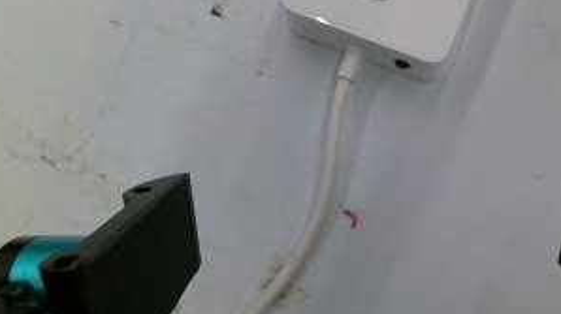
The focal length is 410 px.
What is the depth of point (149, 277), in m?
0.08
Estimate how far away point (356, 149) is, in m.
0.22
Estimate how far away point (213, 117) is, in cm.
22.5
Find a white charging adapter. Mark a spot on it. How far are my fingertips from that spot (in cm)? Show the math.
Where the fingertips would meet: at (377, 213), depth ~ 11.4 cm
White charging adapter: at (384, 6), depth ~ 19.4 cm
Ahead = object depth - fingertip depth = 19.4 - 11.4 = 8.0 cm
Right of the fingertips ~ 1.0 cm
Down from the fingertips ~ -9.3 cm
Straight-line distance = sqrt(ahead**2 + right**2 + down**2) = sqrt(8.0**2 + 1.0**2 + (-9.3)**2) = 12.3 cm
